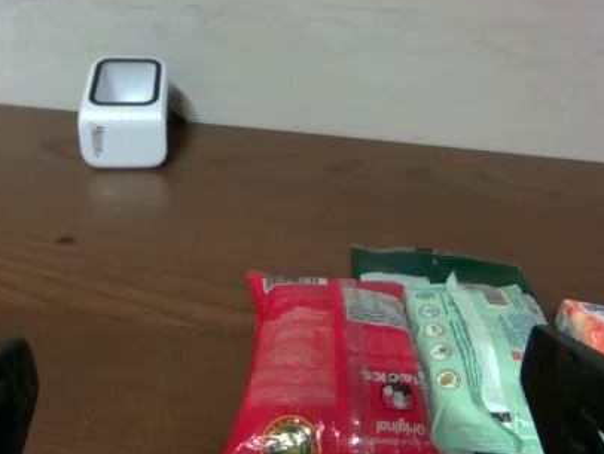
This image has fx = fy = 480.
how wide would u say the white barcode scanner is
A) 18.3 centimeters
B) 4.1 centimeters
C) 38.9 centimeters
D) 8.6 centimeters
D
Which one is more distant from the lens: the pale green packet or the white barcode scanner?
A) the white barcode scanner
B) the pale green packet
A
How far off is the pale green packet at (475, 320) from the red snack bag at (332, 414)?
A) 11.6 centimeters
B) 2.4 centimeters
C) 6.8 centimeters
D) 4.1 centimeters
A
